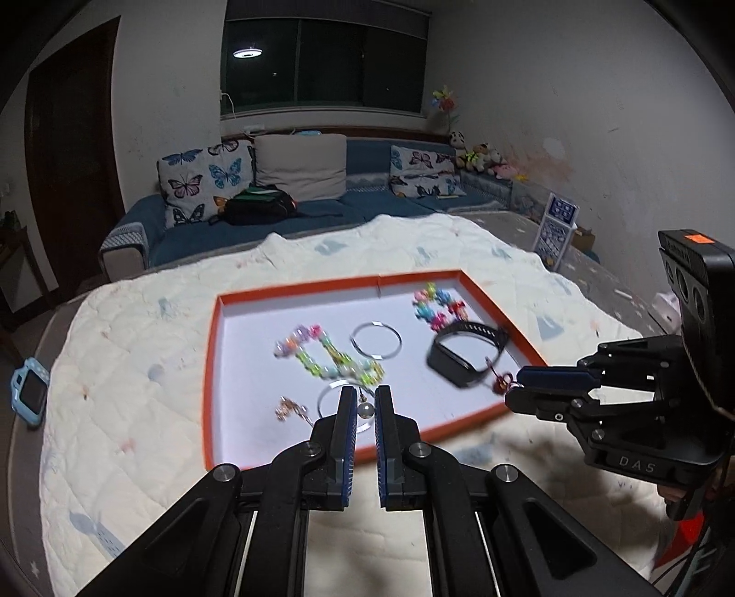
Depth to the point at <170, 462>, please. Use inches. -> In this image, the depth of the point at <170, 462> is roughly 6.2 in.
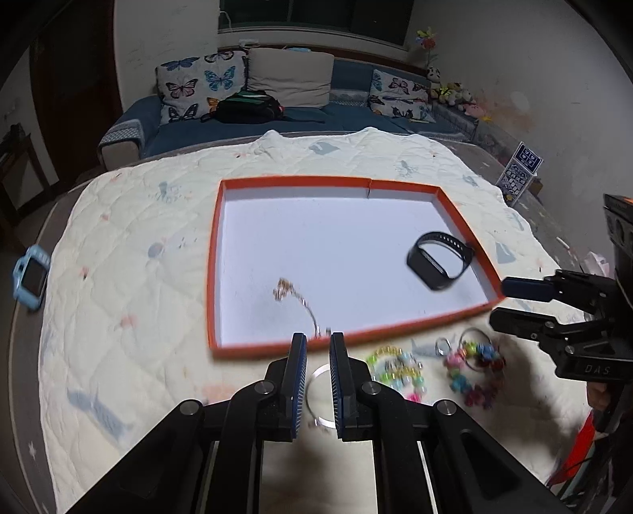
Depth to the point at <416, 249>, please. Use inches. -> In this image, the depth of the point at <416, 249> is roughly 9.4 in.
